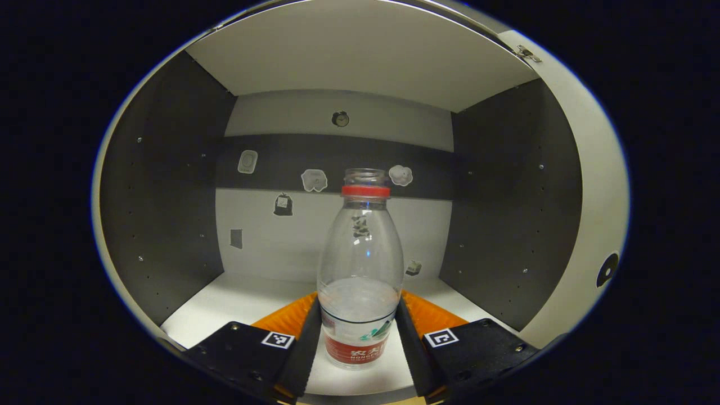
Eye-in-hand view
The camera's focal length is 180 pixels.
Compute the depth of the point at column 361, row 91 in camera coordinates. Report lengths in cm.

approx. 27.6 cm

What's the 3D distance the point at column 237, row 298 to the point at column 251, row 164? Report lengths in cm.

approx. 27.6 cm

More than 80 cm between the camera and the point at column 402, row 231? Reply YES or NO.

NO

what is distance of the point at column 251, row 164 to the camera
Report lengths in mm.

approx. 279 mm

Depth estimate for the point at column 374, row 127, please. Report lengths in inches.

approx. 11.7 in

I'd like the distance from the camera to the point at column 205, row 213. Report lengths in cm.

approx. 23.6 cm

